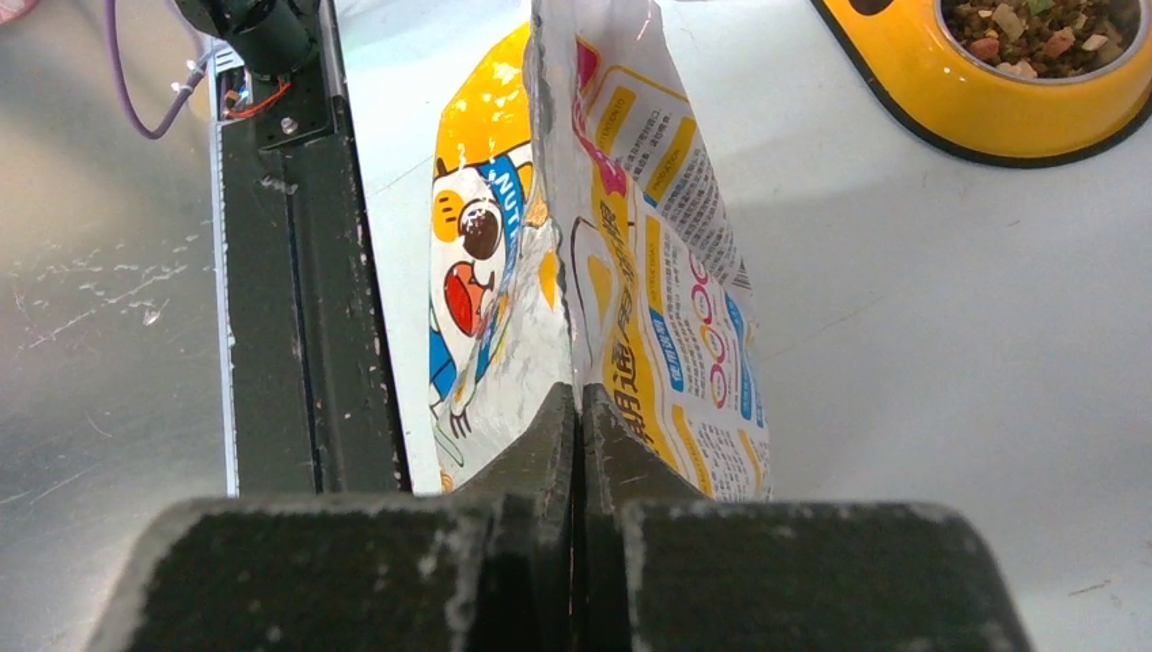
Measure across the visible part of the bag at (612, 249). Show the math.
Actual size ≈ 15.1 cm
Endpoints: (432, 249), (736, 249)
Size in pixels = 736 - 432 = 304 px
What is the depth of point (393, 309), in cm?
45.6
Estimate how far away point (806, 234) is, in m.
0.43
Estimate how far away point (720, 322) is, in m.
0.26
